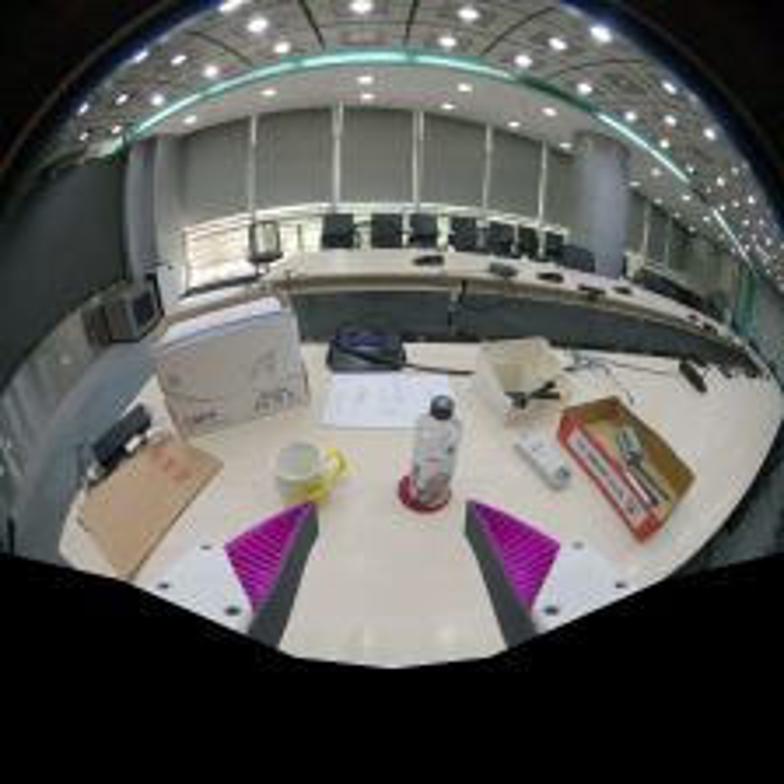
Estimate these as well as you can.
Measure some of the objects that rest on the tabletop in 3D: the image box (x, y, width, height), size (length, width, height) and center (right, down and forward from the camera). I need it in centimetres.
- white yellow mug: [270, 441, 76, 67]; [13.6, 9.8, 8.7]; [-12.5, 13.0, 47.2] cm
- white remote control: [514, 434, 56, 56]; [13.9, 4.7, 2.2]; [29.1, 13.7, 53.3] cm

